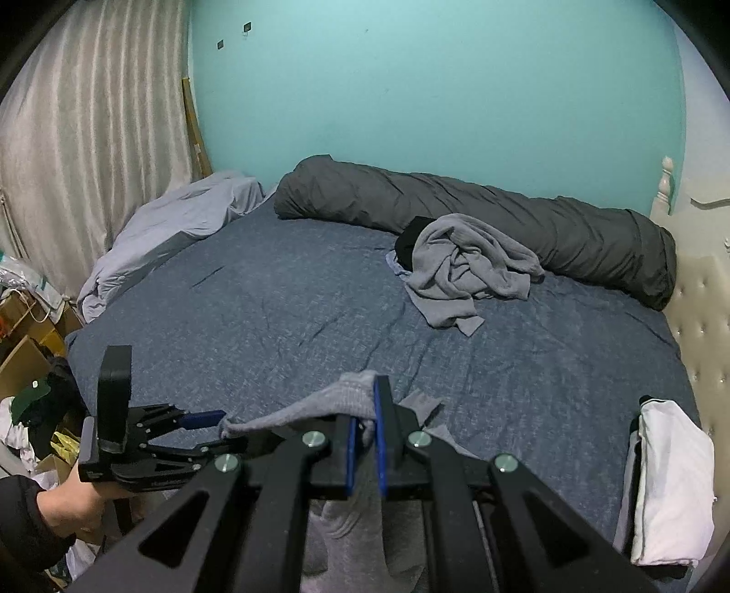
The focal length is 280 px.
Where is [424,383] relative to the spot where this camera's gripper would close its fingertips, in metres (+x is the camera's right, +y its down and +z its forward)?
(0.116, 0.101, 0.420)

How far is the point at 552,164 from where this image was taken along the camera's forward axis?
0.80m

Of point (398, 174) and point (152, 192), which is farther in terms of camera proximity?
point (152, 192)

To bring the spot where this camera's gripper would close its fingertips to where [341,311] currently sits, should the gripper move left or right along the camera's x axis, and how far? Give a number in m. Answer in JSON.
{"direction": "left", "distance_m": 0.064}

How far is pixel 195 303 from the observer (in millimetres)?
765

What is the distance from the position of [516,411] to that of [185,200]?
172.2cm

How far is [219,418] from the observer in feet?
0.72

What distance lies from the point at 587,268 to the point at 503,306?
1.264 ft

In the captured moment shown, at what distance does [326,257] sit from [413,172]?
577 millimetres

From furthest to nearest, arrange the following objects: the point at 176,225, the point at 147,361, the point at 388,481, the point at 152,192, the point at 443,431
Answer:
the point at 152,192 > the point at 176,225 > the point at 147,361 > the point at 443,431 > the point at 388,481

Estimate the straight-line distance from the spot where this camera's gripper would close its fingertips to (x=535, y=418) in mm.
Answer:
499

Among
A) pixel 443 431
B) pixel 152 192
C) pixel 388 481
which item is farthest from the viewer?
pixel 152 192

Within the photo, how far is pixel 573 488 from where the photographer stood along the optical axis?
1.049ft

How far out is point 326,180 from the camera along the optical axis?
1.06 metres

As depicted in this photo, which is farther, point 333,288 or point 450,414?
point 333,288

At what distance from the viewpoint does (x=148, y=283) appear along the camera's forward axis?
849mm

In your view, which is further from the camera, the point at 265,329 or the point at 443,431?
the point at 265,329

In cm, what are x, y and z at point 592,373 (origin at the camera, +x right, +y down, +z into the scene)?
(54.4, 13.9, 50.1)

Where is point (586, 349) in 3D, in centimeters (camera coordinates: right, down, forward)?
(57.1, 8.8, 56.0)

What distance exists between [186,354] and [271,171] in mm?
1216

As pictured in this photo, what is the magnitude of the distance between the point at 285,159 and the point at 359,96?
55.2cm

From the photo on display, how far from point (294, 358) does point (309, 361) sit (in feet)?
0.12

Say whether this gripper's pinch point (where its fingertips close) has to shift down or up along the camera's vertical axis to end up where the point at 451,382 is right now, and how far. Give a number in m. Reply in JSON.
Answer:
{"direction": "down", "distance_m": 0.100}

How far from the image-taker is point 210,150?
1480mm

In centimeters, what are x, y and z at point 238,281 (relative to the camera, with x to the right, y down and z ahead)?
(-41.6, -11.0, 84.5)

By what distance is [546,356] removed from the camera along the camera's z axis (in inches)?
22.46

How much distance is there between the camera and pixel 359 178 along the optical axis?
1062 millimetres
